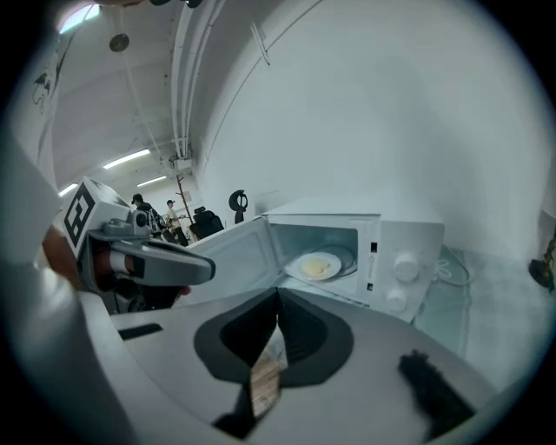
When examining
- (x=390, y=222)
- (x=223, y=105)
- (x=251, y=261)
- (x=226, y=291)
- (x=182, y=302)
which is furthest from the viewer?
(x=223, y=105)

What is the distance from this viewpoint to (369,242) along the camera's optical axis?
218 mm

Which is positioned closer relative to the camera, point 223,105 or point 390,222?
point 390,222

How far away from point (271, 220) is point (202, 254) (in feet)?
0.726

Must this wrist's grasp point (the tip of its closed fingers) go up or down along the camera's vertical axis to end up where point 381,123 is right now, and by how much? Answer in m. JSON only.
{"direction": "up", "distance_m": 0.419}

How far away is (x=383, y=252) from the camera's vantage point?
18.2cm

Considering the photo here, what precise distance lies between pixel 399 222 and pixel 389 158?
0.419m

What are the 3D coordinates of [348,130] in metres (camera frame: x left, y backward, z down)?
(-0.303, -0.462, -0.389)

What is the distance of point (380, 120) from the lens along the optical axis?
349 mm

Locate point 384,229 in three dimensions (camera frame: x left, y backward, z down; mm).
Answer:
(-161, -168, 14)

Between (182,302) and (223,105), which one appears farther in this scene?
(223,105)

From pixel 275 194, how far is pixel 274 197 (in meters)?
0.034

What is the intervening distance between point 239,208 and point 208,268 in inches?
38.71

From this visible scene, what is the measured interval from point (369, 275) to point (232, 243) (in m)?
0.351

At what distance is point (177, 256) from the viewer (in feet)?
0.332

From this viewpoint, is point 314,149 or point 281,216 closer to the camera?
point 281,216

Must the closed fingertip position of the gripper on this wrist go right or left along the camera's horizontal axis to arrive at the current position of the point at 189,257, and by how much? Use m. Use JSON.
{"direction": "left", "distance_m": 0.079}

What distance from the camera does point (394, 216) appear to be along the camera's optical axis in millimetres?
164

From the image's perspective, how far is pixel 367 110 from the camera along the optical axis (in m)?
0.368

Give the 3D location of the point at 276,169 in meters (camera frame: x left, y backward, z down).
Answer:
(0.013, -0.906, -0.365)

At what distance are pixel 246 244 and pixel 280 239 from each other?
14.0cm

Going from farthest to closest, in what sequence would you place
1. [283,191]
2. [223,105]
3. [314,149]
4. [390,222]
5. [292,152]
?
1. [223,105]
2. [283,191]
3. [292,152]
4. [314,149]
5. [390,222]

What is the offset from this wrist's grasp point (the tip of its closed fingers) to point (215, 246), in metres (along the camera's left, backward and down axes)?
(0.160, -0.217, 0.015)

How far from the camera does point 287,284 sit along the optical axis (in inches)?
16.88

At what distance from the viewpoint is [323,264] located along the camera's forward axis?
399 mm

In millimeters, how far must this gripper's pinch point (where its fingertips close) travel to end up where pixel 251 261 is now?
314

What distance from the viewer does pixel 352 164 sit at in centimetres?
51.4
